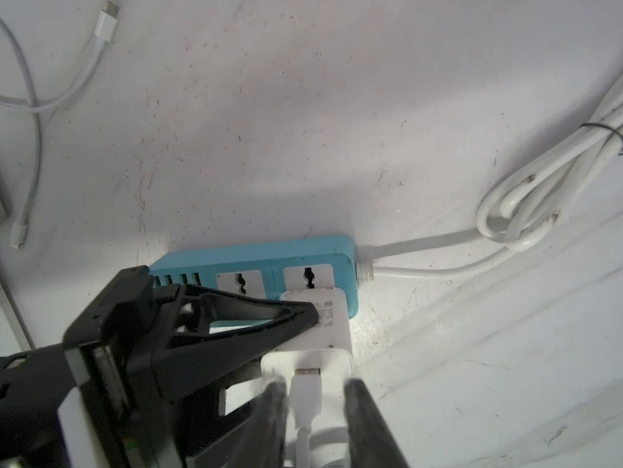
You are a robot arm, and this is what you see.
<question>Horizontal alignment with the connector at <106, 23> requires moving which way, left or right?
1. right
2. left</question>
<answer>2</answer>
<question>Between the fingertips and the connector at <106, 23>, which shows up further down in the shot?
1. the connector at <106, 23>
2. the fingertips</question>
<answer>2</answer>
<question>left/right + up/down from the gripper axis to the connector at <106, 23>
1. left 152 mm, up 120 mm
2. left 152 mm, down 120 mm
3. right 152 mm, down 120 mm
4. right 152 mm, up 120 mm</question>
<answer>1</answer>
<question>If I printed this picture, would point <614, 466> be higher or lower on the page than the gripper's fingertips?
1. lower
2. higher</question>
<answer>1</answer>
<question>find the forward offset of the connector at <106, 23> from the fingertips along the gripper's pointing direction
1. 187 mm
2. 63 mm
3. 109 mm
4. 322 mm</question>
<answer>1</answer>
